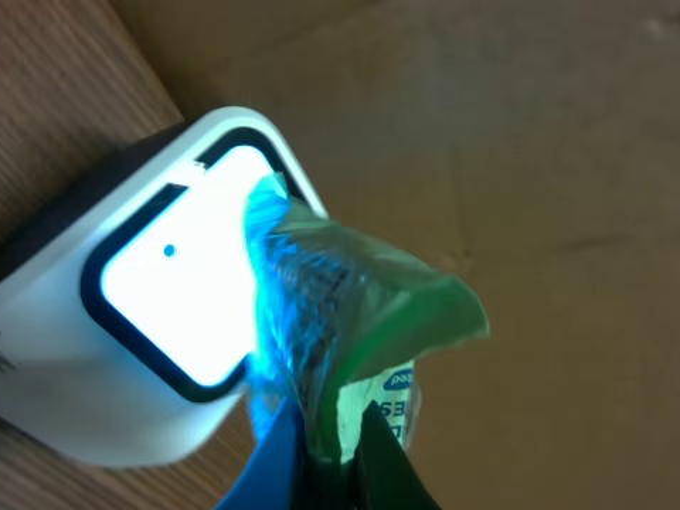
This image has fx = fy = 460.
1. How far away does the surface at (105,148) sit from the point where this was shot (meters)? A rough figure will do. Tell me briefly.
Relative to the camera, the surface at (105,148) sits at a depth of 0.21 m.
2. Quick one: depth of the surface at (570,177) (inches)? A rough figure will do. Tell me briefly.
The z-distance from the camera to the surface at (570,177) is 9 in.
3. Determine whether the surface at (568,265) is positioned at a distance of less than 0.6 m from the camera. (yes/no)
yes
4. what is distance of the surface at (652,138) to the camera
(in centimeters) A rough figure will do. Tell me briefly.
The distance between the lens and the surface at (652,138) is 19 cm.
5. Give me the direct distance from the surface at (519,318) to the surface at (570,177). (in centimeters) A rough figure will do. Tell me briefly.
The Euclidean distance from the surface at (519,318) to the surface at (570,177) measures 10 cm.
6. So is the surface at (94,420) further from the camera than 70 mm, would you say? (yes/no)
yes
